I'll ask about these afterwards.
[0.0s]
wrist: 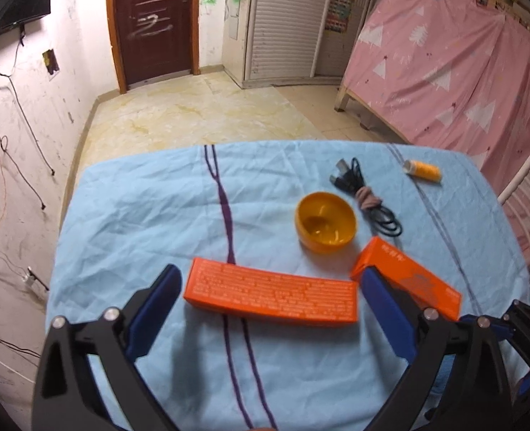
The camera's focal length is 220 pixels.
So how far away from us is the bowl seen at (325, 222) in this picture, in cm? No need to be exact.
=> 15cm
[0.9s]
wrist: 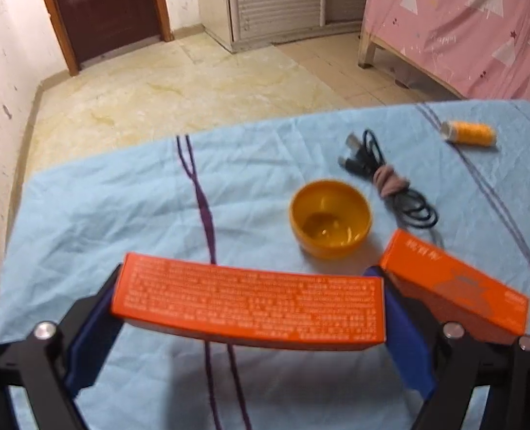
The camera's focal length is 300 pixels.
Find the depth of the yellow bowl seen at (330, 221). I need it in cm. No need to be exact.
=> 16cm
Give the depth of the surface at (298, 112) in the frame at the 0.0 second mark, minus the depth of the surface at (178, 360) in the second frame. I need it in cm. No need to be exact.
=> 151cm
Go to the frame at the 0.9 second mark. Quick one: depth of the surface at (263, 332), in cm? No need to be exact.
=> 9cm
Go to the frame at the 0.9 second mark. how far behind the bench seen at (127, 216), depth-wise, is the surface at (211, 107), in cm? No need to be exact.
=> 132cm
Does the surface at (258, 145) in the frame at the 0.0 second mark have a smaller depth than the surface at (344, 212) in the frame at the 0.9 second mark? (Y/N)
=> N
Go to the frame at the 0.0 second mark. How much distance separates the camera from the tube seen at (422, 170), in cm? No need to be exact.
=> 20cm
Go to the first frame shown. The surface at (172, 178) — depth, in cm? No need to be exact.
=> 16cm
